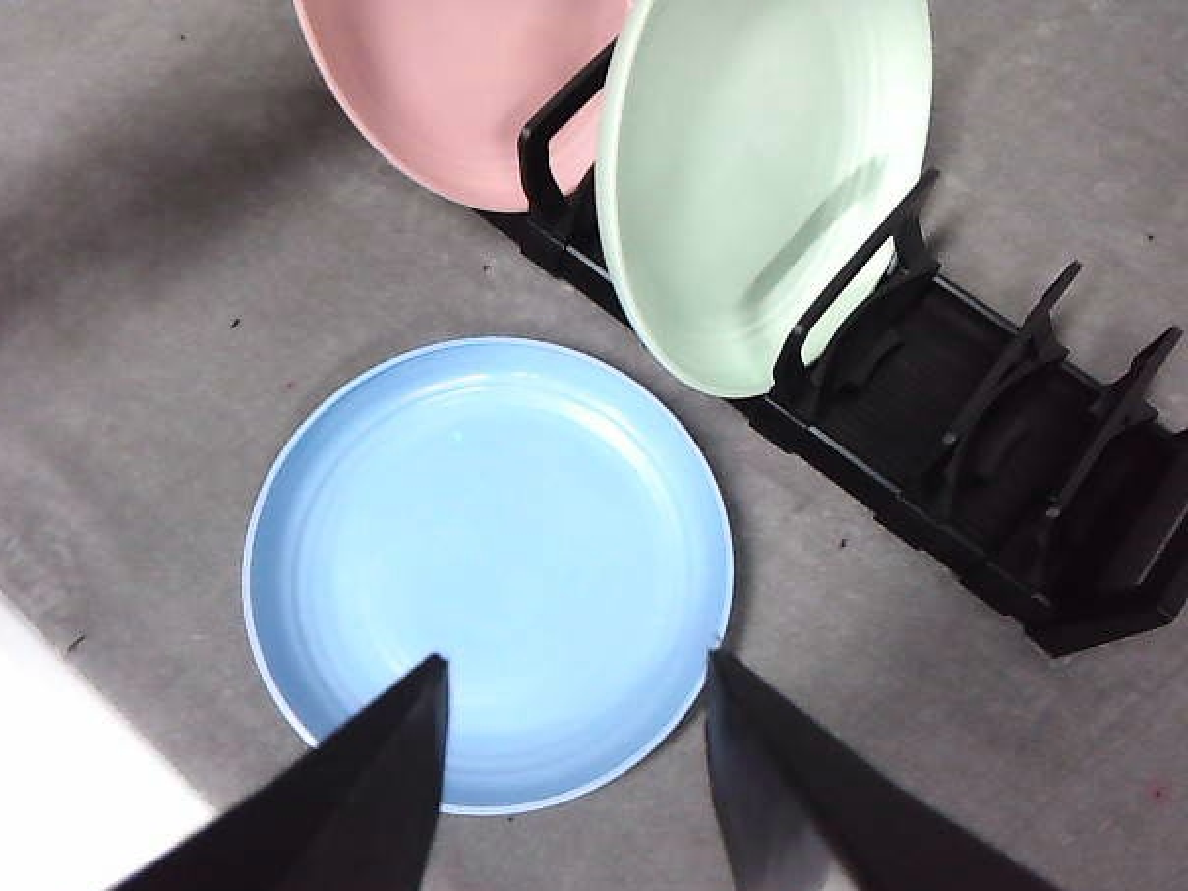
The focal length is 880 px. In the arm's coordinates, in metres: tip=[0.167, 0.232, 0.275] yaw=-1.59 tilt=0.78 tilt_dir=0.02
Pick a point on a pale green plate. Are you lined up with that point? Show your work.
Pale green plate: at (766, 122)
Spot straight below the gripper: (594, 793)
Offset right in the image ≈ 0.072 m
Offset up in the image ≈ 0.261 m
Image right, in the arm's axes = (cos(yaw), sin(yaw)) = (cos(-1.59), sin(-1.59)) = (-0.019, -1.000)
Image up, in the arm's axes = (-sin(yaw), cos(yaw)) = (1.000, -0.019)
Move = offset right × image right + offset up × image up = 0.072 × (-0.019, -1.000) + 0.261 × (1.000, -0.019) = (0.260, -0.077) m
New position = tip + move = (0.167, 0.232) + (0.260, -0.077) = (0.427, 0.155) m
Length of the move = √(0.260² + (-0.077)²) = 0.271 m
Lined up (within 0.02 m)? 0.271 ≥ 0.02, so no
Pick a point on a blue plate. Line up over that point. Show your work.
Blue plate: at (490, 506)
Spot straight below the gripper: (594, 793)
Offset right in the image ≈ -0.046 m
Offset up in the image ≈ 0.120 m
Image right, in the arm's axes = (cos(yaw), sin(yaw)) = (cos(-1.59), sin(-1.59)) = (-0.019, -1.000)
Image up, in the arm's axes = (-sin(yaw), cos(yaw)) = (1.000, -0.019)
Move = offset right × image right + offset up × image up = -0.046 × (-0.019, -1.000) + 0.120 × (1.000, -0.019) = (0.121, 0.044) m
New position = tip + move = (0.167, 0.232) + (0.121, 0.044) = (0.288, 0.276) m
Length of the move = √(0.121² + 0.044²) = 0.129 m
Lined up already (within 0.02 m)? 0.129 ≥ 0.02, so no
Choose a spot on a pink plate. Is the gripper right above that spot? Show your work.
Pink plate: at (443, 79)
Spot straight below the gripper: (594, 793)
Offset right in the image ≈ -0.068 m
Offset up in the image ≈ 0.301 m
Image right, in the arm's axes = (cos(yaw), sin(yaw)) = (cos(-1.59), sin(-1.59)) = (-0.019, -1.000)
Image up, in the arm's axes = (-sin(yaw), cos(yaw)) = (1.000, -0.019)
Move = offset right × image right + offset up × image up = -0.068 × (-0.019, -1.000) + 0.301 × (1.000, -0.019) = (0.302, 0.062) m
New position = tip + move = (0.167, 0.232) + (0.302, 0.062) = (0.469, 0.294) m
Length of the move = √(0.302² + 0.062²) = 0.308 m
Lined up (within 0.02 m)? 0.308 ≥ 0.02, so no
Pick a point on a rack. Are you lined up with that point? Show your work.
Rack: at (1037, 476)
Spot straight below the gripper: (594, 793)
Offset right in the image ≈ 0.195 m
Offset up in the image ≈ 0.135 m
Image right, in the arm's axes = (cos(yaw), sin(yaw)) = (cos(-1.59), sin(-1.59)) = (-0.019, -1.000)
Image up, in the arm's axes = (-sin(yaw), cos(yaw)) = (1.000, -0.019)
Move = offset right × image right + offset up × image up = 0.195 × (-0.019, -1.000) + 0.135 × (1.000, -0.019) = (0.131, -0.198) m
New position = tip + move = (0.167, 0.232) + (0.131, -0.198) = (0.298, 0.034) m
Length of the move = √(0.131² + (-0.198)²) = 0.237 m
Lined up (within 0.02 m)? 0.237 ≥ 0.02, so no
